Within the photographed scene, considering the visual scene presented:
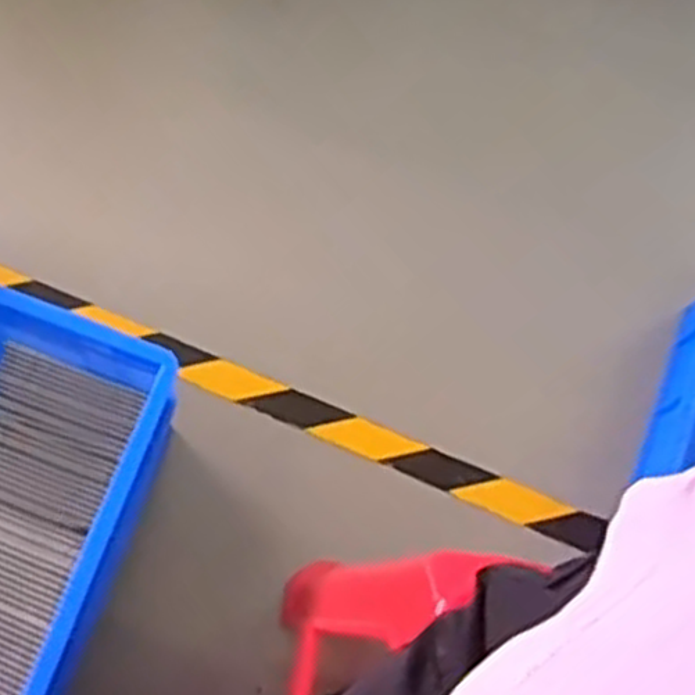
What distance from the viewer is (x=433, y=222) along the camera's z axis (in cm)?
125.9

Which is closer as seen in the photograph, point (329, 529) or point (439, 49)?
point (329, 529)

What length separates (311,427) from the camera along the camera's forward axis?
3.463 ft

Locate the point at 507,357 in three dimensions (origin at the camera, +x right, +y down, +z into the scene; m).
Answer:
(0.194, 0.007, 1.260)

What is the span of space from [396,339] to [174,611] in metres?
0.48

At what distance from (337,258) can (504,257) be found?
0.685 feet

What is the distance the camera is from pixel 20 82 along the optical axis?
1.13 m

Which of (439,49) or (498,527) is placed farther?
(439,49)

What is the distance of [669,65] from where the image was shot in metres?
1.26

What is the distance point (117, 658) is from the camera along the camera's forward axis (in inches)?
37.24

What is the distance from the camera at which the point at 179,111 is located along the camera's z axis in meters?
1.21

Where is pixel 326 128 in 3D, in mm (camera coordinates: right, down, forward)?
(-28, -291, 1246)

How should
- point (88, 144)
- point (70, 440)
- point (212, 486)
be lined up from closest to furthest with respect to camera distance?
1. point (70, 440)
2. point (212, 486)
3. point (88, 144)

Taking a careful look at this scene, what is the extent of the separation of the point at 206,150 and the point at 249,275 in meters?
0.18

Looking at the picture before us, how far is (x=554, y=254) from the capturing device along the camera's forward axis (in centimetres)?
124.5

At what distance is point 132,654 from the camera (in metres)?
0.95

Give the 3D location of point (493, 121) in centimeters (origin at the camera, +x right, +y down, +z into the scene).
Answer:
(18.6, -29.8, 126.3)

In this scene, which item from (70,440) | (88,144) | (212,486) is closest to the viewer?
(70,440)

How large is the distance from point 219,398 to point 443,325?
1.160 feet

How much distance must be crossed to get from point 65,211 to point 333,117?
1.236 ft

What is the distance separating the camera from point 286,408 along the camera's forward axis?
3.469ft

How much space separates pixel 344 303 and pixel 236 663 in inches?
19.31

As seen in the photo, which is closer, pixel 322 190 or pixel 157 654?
pixel 157 654
